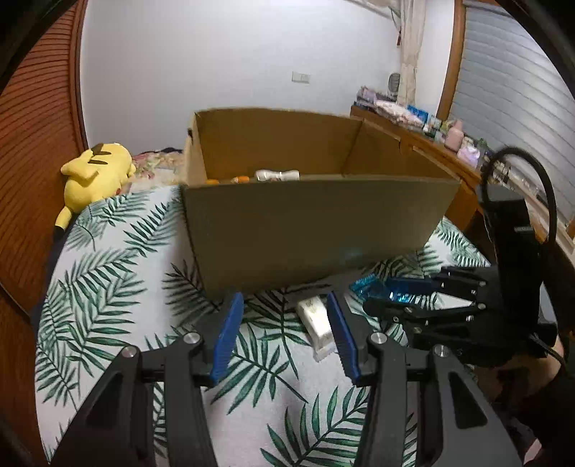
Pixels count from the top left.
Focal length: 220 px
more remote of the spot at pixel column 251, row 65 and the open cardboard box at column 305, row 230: The spot at pixel column 251, row 65
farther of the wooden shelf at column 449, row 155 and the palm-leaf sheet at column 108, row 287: The wooden shelf
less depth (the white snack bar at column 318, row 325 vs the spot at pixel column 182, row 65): The white snack bar at column 318, row 325
